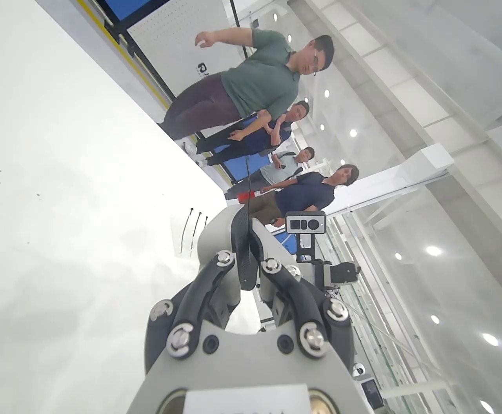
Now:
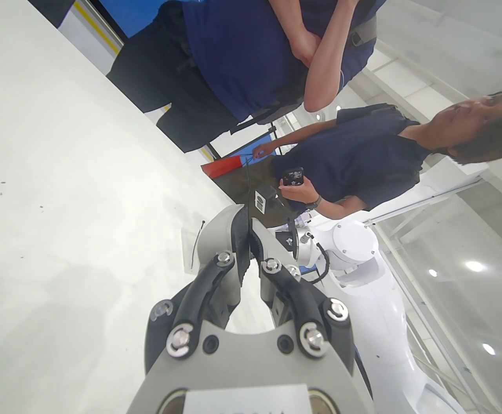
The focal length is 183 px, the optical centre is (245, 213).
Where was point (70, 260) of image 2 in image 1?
[70, 249]
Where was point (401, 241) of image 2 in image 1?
[374, 227]
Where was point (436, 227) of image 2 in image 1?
[405, 215]
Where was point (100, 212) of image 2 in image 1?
[93, 201]
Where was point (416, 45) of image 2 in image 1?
[406, 35]
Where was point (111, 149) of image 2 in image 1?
[99, 135]
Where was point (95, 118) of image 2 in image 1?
[81, 102]
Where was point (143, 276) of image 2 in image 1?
[137, 261]
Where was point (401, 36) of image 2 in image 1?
[393, 24]
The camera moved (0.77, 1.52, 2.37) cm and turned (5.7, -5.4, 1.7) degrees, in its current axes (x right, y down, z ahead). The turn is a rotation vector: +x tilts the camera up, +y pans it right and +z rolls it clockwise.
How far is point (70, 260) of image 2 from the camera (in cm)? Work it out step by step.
In image 1: (70, 249)
Lens distortion: too large to triangulate
Estimated depth ≈ 17.3 cm
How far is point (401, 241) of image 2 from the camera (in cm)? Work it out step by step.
In image 1: (374, 227)
Lens distortion: too large to triangulate
Estimated depth ≈ 357.0 cm
